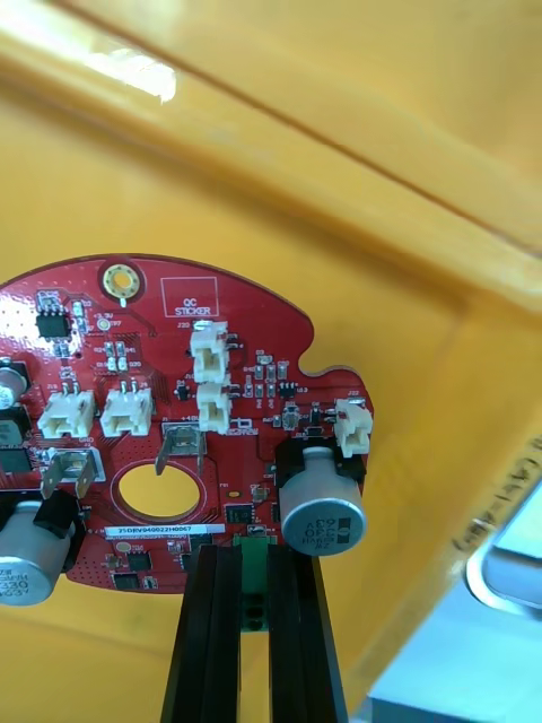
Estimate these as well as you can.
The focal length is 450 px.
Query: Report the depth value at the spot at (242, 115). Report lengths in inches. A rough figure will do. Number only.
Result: 4
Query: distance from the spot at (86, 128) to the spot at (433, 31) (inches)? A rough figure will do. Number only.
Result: 5
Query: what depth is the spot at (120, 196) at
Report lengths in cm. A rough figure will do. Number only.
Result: 17
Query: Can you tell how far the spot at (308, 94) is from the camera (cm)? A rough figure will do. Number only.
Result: 11
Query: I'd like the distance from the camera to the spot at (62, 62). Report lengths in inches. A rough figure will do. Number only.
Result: 4
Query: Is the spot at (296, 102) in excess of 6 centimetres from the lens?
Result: yes
